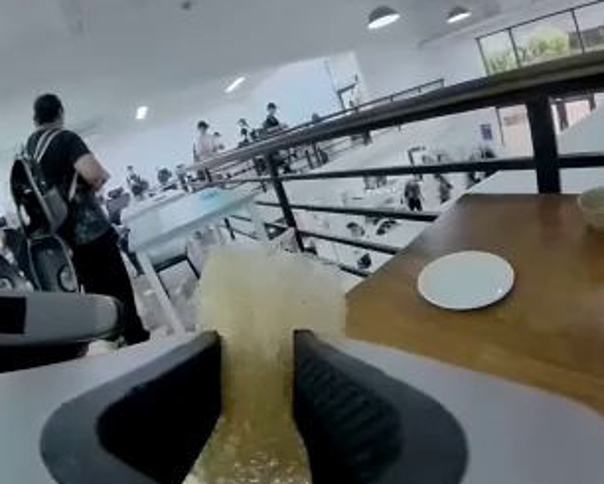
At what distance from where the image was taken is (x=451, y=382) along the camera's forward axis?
7.6 centimetres

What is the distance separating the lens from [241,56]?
409.1cm

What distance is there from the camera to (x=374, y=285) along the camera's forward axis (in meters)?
0.588

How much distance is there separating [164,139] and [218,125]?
0.945m

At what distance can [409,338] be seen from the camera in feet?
1.436

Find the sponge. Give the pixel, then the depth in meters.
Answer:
(255, 338), 0.112 meters

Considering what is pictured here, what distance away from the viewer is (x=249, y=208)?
1876mm

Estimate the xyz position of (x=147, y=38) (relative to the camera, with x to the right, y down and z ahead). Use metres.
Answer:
(-2.155, -2.842, 3.238)

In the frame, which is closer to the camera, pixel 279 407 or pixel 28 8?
pixel 279 407

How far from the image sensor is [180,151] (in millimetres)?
4564

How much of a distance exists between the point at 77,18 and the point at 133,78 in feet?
3.843

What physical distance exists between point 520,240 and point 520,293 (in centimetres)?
16.2

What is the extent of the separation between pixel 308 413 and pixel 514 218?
0.694m

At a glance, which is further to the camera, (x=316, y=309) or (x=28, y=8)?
(x=28, y=8)

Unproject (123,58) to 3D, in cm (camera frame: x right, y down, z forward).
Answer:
(-251.8, -256.7, 325.6)

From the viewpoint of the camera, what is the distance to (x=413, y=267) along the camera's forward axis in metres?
0.593

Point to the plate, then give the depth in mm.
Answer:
[466, 277], 502 mm

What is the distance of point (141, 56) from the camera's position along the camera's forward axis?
132.80 inches

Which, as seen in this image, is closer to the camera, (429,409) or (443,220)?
(429,409)
